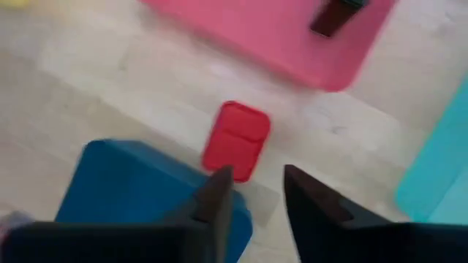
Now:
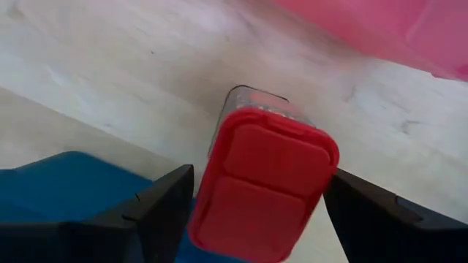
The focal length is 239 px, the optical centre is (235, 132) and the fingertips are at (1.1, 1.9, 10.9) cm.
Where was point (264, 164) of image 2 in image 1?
[236, 124]
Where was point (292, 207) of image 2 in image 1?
[250, 148]
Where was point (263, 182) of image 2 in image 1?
[236, 133]
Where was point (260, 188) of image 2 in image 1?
[235, 136]
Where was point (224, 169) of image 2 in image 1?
[220, 126]
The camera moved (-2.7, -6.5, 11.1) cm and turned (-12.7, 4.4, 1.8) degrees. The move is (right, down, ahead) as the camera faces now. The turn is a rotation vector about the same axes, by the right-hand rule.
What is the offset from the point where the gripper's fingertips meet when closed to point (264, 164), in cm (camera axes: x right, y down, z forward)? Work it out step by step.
Match in image 1: (236, 124)
Lens distortion: small
Corrected for the turn = (236, 124) rotated by (12.7, -4.4, -1.8) degrees = (216, 70)
Parallax in y = 70 - 164 = -94 px
Pixels from centre = 70 - 132 = -62 px
Depth = (focal length * move down - pixels from centre * move ahead) / parallax = (239 * (-6.5) - (-62) * 11.1) / (-94) = (-1553.5 - (-688.2)) / (-94) = -865.3 / (-94) = 9.2 cm
Right of the camera = (x - centre x) * depth / focal length = (264 - 235) * 9.2 / 239 = 1.1 cm
Down from the camera = (y - centre y) * depth / focal length = (164 - 132) * 9.2 / 239 = 1.2 cm
Offset = (right, down, depth) - fingertips = (1.1, 1.2, 9.2) - (1.1, 1.9, 10.9) = (0.0, -0.7, -1.7) cm
Between the fingers? maybe
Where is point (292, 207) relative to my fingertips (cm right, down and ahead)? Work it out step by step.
Match in image 1: (250, 148)
Lens distortion: small
Corrected for the turn = (250, 148) rotated by (12.7, -4.4, -1.8) degrees = (231, 95)
Parallax in y = 95 - 207 = -112 px
Pixels from centre = 95 - 132 = -37 px
Depth = (focal length * move down - pixels from centre * move ahead) / parallax = (239 * (-6.5) - (-37) * 11.1) / (-112) = (-1553.5 - (-410.7)) / (-112) = -1142.8 / (-112) = 10.2 cm
Right of the camera = (x - centre x) * depth / focal length = (292 - 235) * 10.2 / 239 = 2.4 cm
Down from the camera = (y - centre y) * depth / focal length = (207 - 132) * 10.2 / 239 = 3.2 cm
Offset = (right, down, depth) - fingertips = (2.4, 3.2, 10.2) - (1.1, 1.9, 10.9) = (1.3, 1.3, -0.7) cm
Between the fingers? maybe
